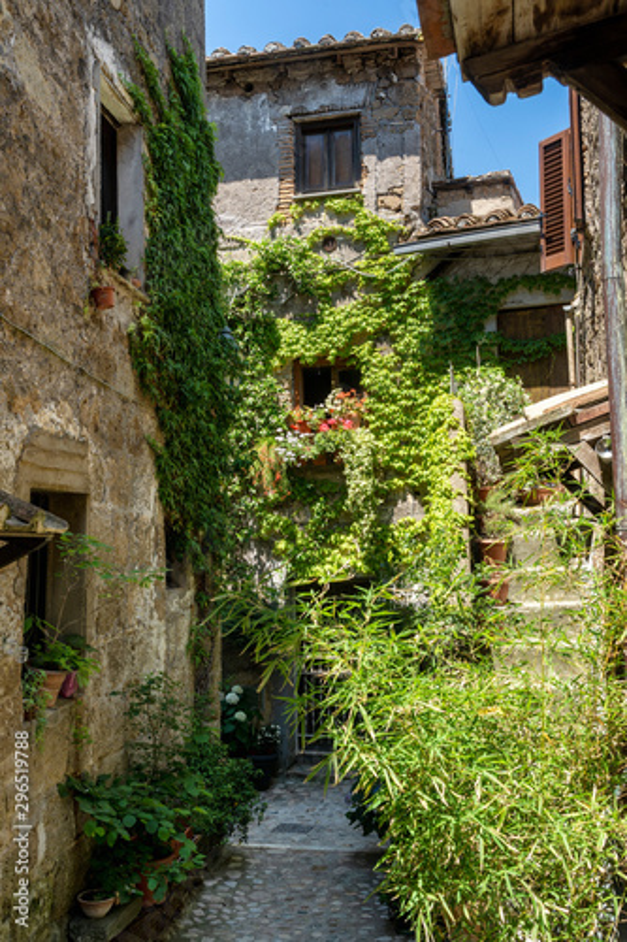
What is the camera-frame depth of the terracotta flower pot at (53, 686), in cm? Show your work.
Opposite edges: (55, 670), (51, 708)
Actual size across the line of sight ~ 19.3 cm
Size in the image = sqrt((55 - 51)**2 + (708 - 670)**2) = 38 px
Focal length ~ 830 px
Distance from the camera = focal length * actual size / size in the image = 830 * 19.3 / 38 = 421.6 cm
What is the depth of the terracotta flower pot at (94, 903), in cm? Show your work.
Opposite edges: (77, 902), (116, 902)
Actual size across the line of sight ~ 20.5 cm
Size in the image = 116 - 77 = 39 px
Distance from the camera = focal length * actual size / size in the image = 830 * 20.5 / 39 = 436.3 cm
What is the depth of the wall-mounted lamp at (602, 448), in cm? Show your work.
Opposite edges: (603, 435), (606, 465)
Actual size across the line of sight ~ 17.5 cm
Size in the image = sqrt((606 - 603)**2 + (465 - 435)**2) = 30 px
Distance from the camera = focal length * actual size / size in the image = 830 * 17.5 / 30 = 484.2 cm
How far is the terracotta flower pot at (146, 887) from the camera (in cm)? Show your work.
Opposite edges: (173, 851), (150, 907)
Actual size across the line of sight ~ 34.6 cm
Size in the image = sqrt((173 - 150)**2 + (907 - 851)**2) = 61 px
Distance from the camera = focal length * actual size / size in the image = 830 * 34.6 / 61 = 470.8 cm
